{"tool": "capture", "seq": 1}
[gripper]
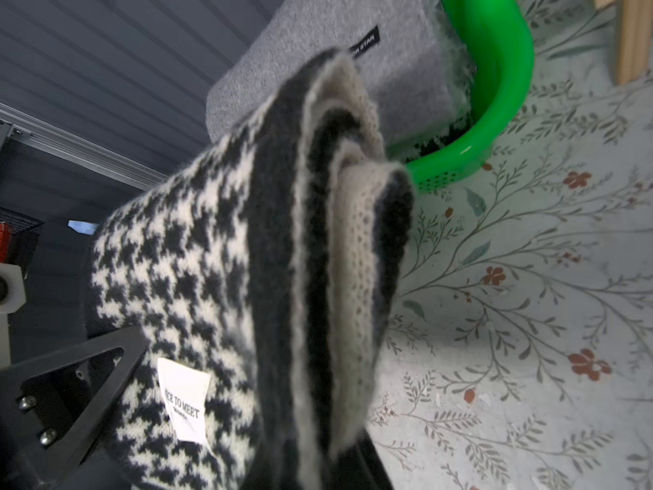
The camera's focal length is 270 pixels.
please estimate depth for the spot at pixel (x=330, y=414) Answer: 65 mm
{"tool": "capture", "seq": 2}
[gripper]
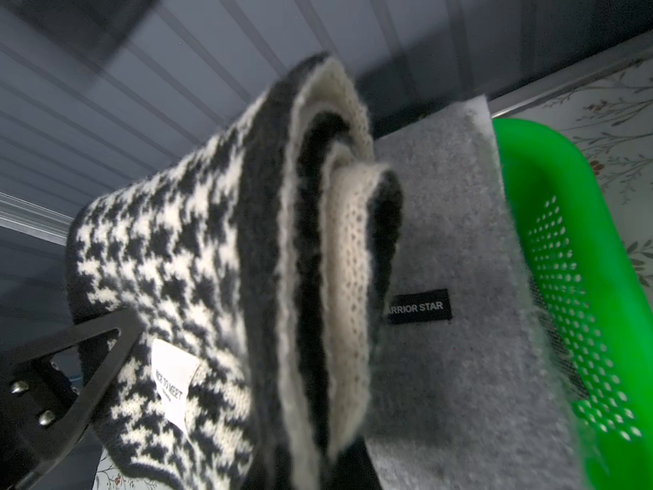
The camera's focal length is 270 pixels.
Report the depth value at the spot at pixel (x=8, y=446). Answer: 121 mm
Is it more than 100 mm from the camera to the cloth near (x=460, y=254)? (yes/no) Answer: Yes
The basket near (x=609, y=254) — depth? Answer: 160 mm
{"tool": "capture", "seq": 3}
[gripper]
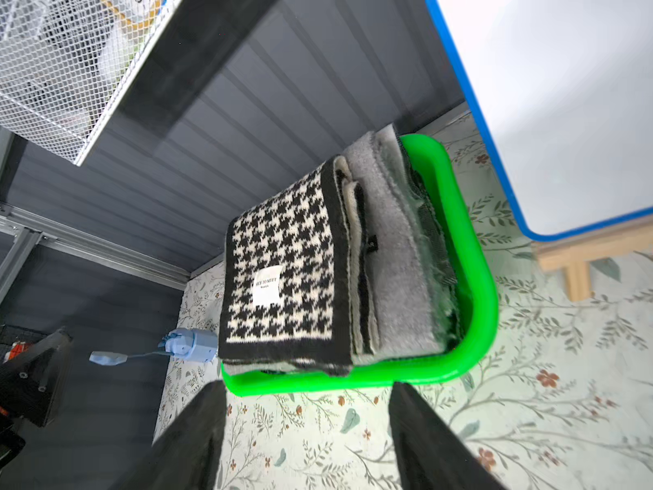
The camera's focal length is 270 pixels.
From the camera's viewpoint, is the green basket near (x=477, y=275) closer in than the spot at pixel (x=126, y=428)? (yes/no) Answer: Yes
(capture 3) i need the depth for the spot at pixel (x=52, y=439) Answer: 524 mm
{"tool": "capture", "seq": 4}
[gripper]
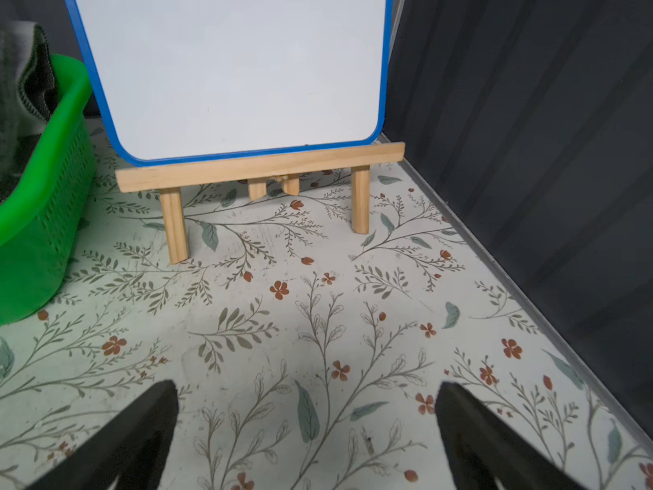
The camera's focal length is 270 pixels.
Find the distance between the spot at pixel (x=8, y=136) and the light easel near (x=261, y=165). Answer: 179 mm
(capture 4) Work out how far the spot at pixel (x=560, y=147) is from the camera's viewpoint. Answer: 271 mm
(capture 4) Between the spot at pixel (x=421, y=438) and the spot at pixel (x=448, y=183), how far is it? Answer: 325 mm
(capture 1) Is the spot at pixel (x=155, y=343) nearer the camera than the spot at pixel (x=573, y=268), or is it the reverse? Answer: The spot at pixel (x=155, y=343)
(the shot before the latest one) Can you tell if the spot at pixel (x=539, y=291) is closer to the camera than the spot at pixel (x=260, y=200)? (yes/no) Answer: Yes
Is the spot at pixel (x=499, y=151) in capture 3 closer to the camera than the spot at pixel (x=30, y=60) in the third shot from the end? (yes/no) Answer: Yes
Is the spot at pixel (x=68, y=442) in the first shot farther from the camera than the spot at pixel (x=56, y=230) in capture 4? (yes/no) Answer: No
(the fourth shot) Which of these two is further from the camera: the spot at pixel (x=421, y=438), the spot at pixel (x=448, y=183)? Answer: The spot at pixel (x=448, y=183)
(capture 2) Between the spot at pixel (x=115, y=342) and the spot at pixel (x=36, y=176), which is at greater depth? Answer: The spot at pixel (x=36, y=176)
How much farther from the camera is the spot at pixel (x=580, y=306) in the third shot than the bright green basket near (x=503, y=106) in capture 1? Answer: 93 mm
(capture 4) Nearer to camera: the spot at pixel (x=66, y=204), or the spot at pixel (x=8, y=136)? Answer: The spot at pixel (x=8, y=136)
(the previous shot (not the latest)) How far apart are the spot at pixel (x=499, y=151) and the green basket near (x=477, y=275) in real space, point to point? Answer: 97 mm
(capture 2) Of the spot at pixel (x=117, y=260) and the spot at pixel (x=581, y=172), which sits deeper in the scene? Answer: The spot at pixel (x=581, y=172)
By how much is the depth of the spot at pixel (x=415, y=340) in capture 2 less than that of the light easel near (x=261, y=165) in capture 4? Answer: 28 mm
